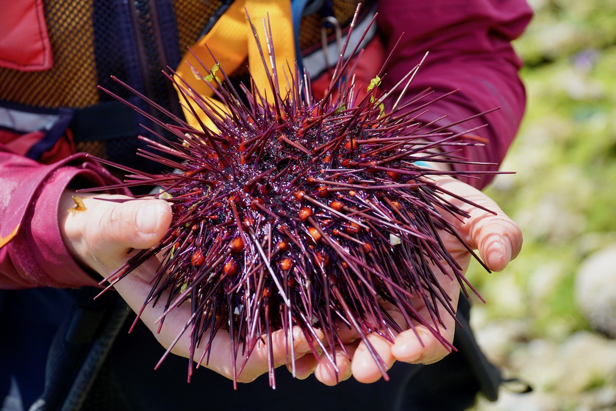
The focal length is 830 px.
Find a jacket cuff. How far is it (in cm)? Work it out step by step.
Pixel: (45, 231)
Opposite edges: (36, 286), (80, 159)
Apparent span = √((80 - 36)² + (286 - 159)²) = 134 px
Actual span ≈ 10.5 cm
Depth = focal length · actual span / apparent span = 830 · 10.5 / 134 = 65.0 cm
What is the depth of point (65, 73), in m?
0.744
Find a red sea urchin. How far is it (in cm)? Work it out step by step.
Pixel: (300, 212)
Opposite edges: (109, 277), (464, 212)
Apparent span = √((464 - 109)² + (277 - 212)²) = 361 px
Actual span ≈ 25.8 cm
Depth = focal length · actual span / apparent span = 830 · 25.8 / 361 = 59.3 cm
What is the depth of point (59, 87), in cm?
74.9
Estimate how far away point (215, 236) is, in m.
0.588
